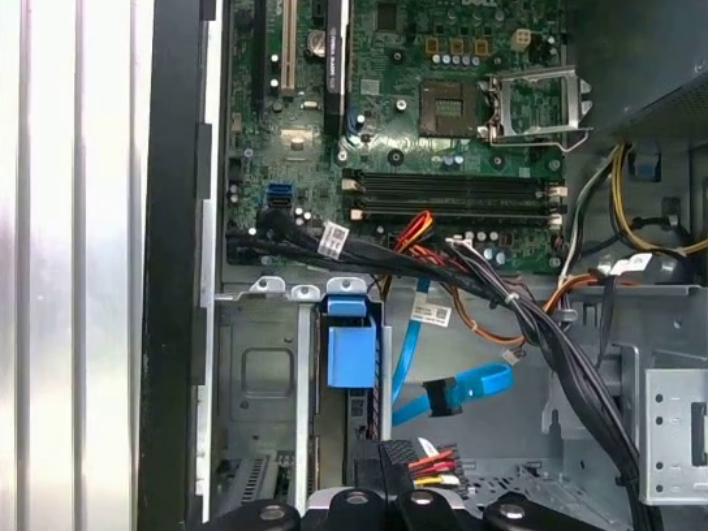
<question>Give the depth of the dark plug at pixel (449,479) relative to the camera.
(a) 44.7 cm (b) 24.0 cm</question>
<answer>b</answer>
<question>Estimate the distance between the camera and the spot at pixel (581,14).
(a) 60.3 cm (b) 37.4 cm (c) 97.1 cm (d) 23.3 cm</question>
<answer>b</answer>
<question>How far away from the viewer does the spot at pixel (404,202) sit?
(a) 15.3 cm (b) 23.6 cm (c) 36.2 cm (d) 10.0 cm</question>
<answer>c</answer>
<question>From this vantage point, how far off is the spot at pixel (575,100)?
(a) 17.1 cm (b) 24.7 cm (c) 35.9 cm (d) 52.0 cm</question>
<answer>c</answer>
